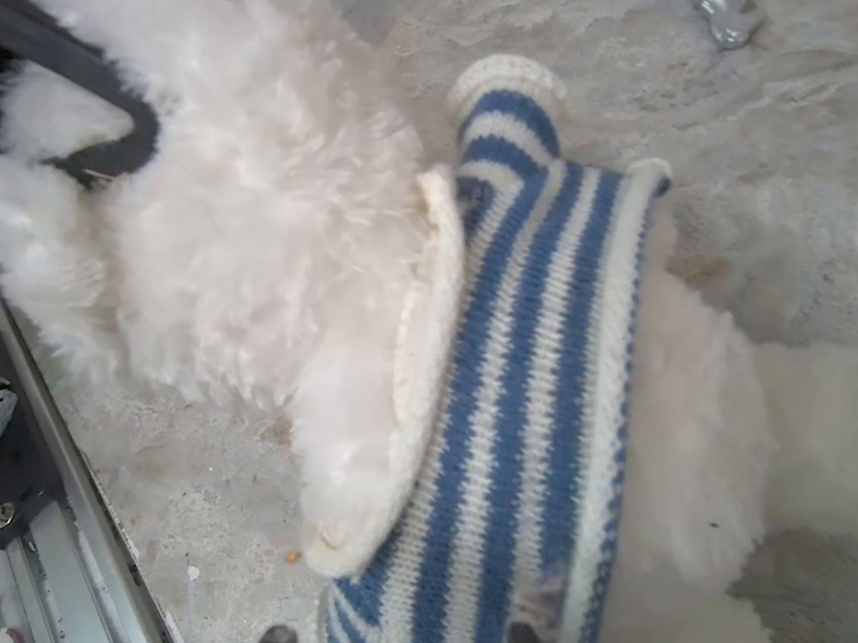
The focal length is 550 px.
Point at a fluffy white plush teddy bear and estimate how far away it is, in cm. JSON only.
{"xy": [555, 444], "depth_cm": 11.9}
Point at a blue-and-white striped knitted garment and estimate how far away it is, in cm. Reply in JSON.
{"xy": [500, 544], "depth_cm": 12.1}
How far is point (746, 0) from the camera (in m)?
0.346
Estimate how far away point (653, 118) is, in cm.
34.2
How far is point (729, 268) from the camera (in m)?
0.281
